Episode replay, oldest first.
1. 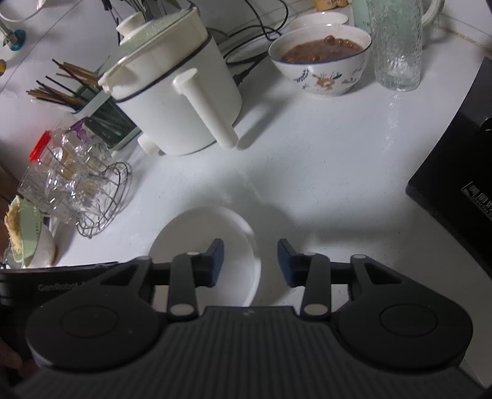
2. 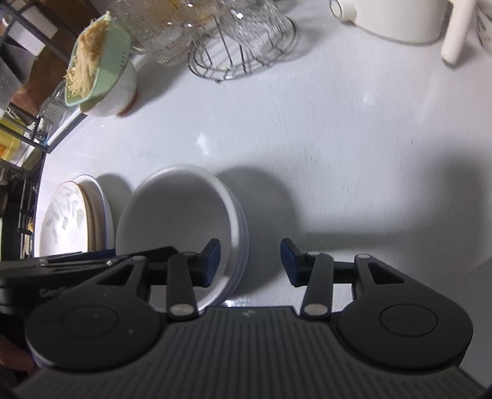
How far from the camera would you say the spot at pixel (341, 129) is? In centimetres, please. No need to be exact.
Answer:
20
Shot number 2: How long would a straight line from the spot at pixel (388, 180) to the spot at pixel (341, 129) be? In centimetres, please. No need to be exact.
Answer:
7
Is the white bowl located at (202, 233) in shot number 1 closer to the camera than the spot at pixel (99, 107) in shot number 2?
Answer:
yep
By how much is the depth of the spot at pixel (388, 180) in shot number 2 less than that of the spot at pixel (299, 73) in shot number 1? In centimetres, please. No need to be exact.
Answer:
8
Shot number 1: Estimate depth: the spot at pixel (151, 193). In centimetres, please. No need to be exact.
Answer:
32
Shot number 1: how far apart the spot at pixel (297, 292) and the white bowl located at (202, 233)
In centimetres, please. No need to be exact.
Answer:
10
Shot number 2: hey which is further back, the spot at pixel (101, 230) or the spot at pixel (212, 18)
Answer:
spot at pixel (212, 18)
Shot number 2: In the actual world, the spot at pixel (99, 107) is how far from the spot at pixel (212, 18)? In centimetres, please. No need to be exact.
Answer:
21
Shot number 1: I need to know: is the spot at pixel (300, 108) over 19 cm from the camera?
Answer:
yep
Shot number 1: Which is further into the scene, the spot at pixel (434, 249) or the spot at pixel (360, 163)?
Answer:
spot at pixel (360, 163)
